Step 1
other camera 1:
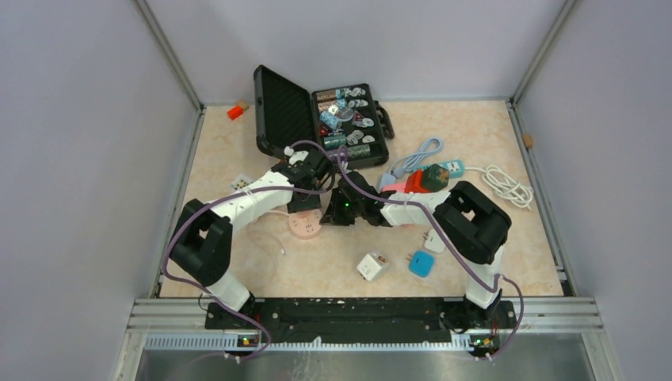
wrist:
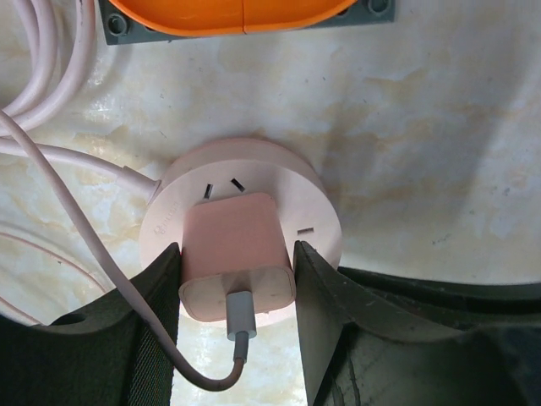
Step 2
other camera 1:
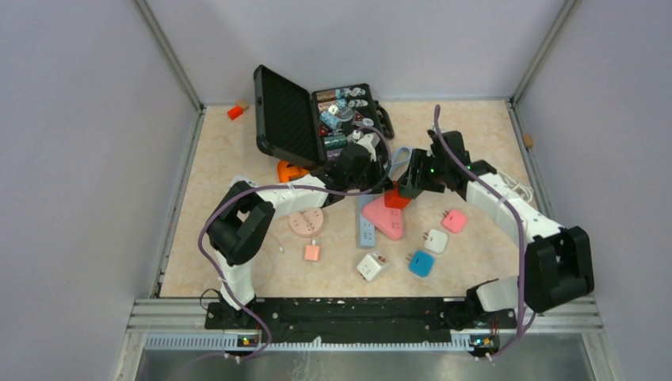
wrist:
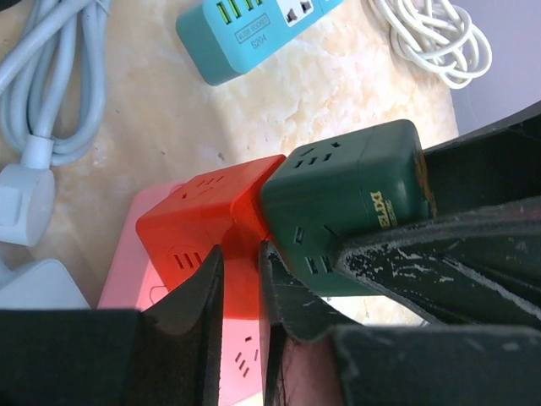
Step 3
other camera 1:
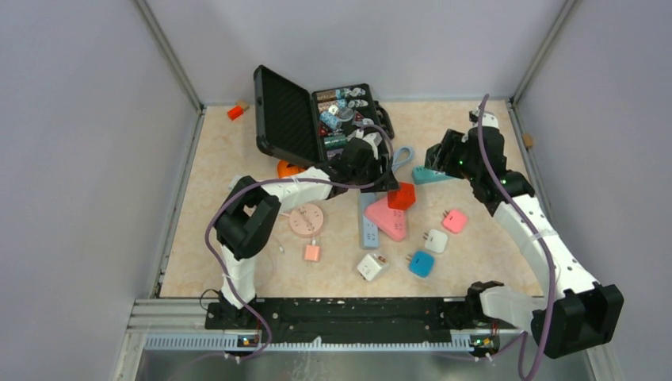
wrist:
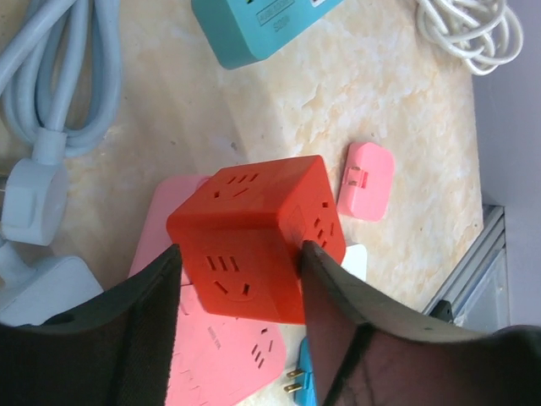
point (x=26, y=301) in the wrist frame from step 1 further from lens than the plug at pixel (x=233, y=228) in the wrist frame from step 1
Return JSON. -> {"result": true}
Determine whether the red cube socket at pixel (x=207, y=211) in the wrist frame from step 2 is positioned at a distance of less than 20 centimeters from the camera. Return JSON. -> {"result": true}
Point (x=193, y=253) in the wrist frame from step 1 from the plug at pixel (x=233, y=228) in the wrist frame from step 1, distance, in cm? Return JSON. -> {"result_cm": 1.9}
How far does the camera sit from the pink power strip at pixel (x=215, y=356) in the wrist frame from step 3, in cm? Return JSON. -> {"result_cm": 19.3}
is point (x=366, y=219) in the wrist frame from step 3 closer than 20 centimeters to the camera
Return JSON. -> {"result": false}
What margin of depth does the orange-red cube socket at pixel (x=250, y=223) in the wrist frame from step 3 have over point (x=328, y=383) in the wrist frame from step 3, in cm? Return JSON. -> {"result_cm": 3.9}
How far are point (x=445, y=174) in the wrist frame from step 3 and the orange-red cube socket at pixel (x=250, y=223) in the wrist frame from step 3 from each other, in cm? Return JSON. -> {"result_cm": 39.6}
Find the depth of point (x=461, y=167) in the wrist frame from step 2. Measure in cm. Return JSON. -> {"result_cm": 17.0}
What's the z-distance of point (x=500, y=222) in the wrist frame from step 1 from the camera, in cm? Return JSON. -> {"result_cm": 21.0}
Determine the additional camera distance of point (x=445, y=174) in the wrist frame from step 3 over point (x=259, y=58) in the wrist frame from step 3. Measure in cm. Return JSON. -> {"result_cm": 25.5}
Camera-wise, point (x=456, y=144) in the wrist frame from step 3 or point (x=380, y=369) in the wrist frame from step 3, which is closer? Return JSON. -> {"result": "point (x=380, y=369) in the wrist frame from step 3"}
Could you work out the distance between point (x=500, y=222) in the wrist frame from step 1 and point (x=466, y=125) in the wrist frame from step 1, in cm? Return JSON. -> {"result_cm": 6.1}
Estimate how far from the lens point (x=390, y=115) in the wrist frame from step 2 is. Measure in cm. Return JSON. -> {"result_cm": 40.3}
